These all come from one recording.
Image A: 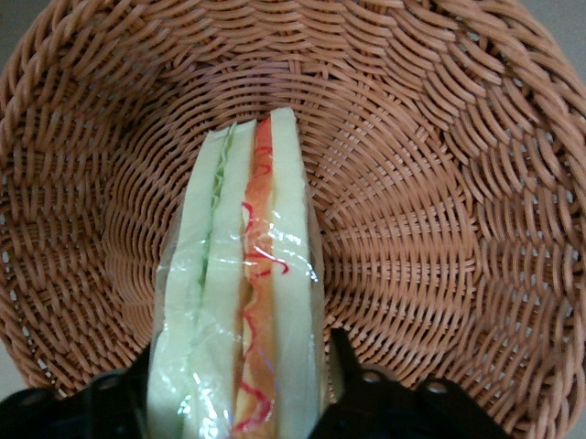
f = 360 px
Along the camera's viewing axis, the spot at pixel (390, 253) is 18.7 cm out.
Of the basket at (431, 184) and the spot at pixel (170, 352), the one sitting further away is the basket at (431, 184).
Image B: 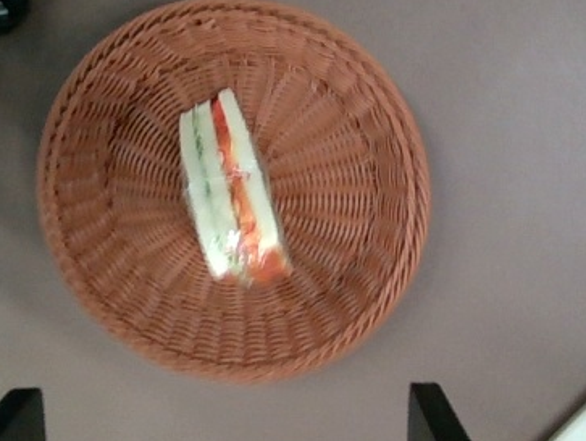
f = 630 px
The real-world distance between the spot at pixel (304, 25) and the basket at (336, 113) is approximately 7.8 cm.
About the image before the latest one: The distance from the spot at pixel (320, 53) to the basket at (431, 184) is 8.3 cm.
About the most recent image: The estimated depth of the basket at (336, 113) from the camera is 48.2 cm.
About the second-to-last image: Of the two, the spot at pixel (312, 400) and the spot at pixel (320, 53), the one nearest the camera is the spot at pixel (312, 400).
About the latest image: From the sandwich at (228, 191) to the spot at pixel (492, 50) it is 22.9 cm.
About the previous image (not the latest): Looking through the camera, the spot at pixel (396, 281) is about 19.0 cm away.
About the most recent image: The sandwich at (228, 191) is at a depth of 42.1 cm.
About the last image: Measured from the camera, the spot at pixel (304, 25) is 43.2 cm away.
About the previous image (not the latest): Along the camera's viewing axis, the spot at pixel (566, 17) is 16.2 cm out.
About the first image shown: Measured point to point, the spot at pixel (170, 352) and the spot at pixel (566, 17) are 21.6 cm apart.
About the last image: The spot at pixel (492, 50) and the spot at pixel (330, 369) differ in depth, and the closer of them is the spot at pixel (492, 50).
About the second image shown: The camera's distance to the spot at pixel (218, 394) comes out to 57.5 cm.
